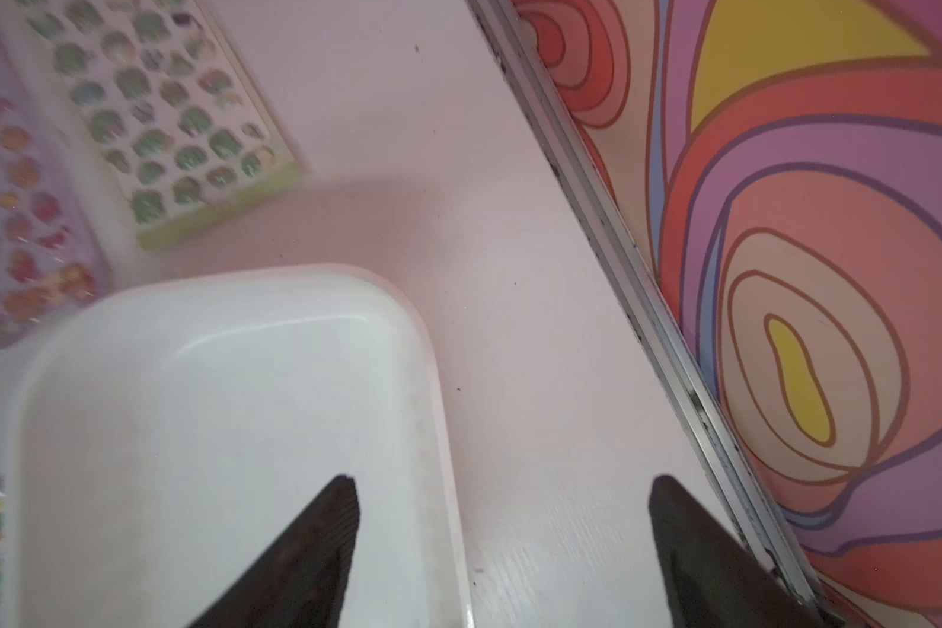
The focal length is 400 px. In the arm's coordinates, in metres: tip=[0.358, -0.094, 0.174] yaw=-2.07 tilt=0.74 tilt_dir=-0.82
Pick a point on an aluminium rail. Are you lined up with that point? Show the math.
Aluminium rail: at (630, 261)
Going straight down, the gripper lands at: (433, 419)
Error right in the picture ≈ 0.161 m
Error up in the picture ≈ 0.113 m
Picture right, in the arm's axes = (cos(yaw), sin(yaw)) = (cos(-2.07), sin(-2.07)) = (-0.479, -0.878)
Picture up, in the arm's axes = (-sin(yaw), cos(yaw)) = (0.878, -0.479)
Move = error right · picture right + error up · picture up = 0.161 · (-0.479, -0.878) + 0.113 · (0.878, -0.479) = (0.022, -0.195) m
New position = tip + move = (0.358, -0.094) + (0.022, -0.195) = (0.380, -0.289) m
Length of the move = √(0.022² + (-0.195)²) = 0.196 m
Lined up (within 0.02 m)? 0.196 ≥ 0.02, so no
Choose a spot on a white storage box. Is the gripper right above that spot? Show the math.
White storage box: at (217, 428)
Going straight down, the gripper lands at: (433, 419)
Error right in the picture ≈ -0.118 m
Error up in the picture ≈ -0.001 m
Picture right, in the arm's axes = (cos(yaw), sin(yaw)) = (cos(-2.07), sin(-2.07)) = (-0.479, -0.878)
Picture up, in the arm's axes = (-sin(yaw), cos(yaw)) = (0.878, -0.479)
Move = error right · picture right + error up · picture up = -0.118 · (-0.479, -0.878) + (-0.001) · (0.878, -0.479) = (0.056, 0.104) m
New position = tip + move = (0.358, -0.094) + (0.056, 0.104) = (0.414, 0.010) m
Length of the move = √(0.056² + 0.104²) = 0.118 m
Lined up (within 0.02 m)? 0.118 ≥ 0.02, so no
